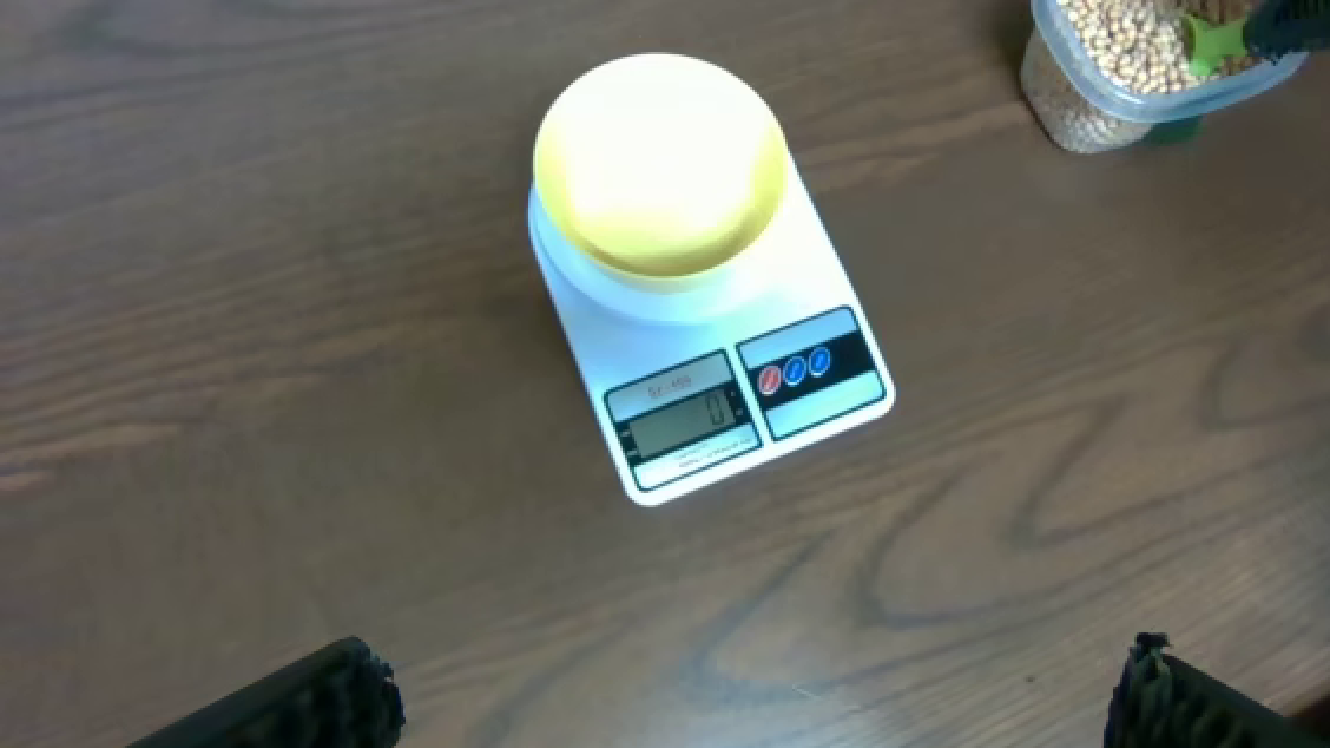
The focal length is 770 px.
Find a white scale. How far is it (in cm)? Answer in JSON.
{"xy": [732, 366], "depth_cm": 40.2}
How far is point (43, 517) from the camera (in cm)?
36.5
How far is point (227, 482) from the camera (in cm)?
37.8
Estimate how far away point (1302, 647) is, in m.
0.413
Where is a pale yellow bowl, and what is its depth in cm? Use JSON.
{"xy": [656, 142], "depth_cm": 39.5}
